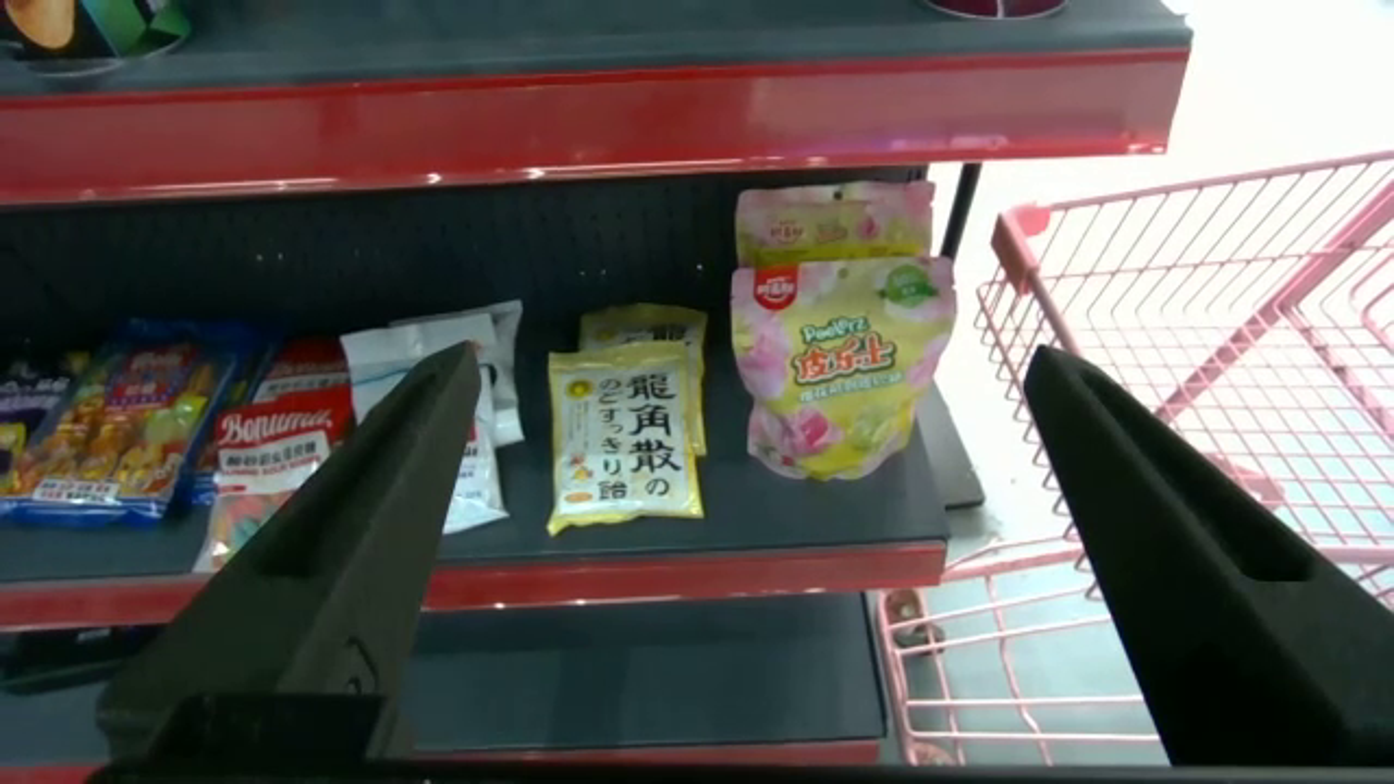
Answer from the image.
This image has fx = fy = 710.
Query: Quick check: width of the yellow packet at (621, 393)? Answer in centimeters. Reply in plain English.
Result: Measured across, the yellow packet at (621, 393) comes to 12.0 cm.
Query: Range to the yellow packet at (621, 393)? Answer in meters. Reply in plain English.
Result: Along the camera's viewing axis, the yellow packet at (621, 393) is 0.671 m out.
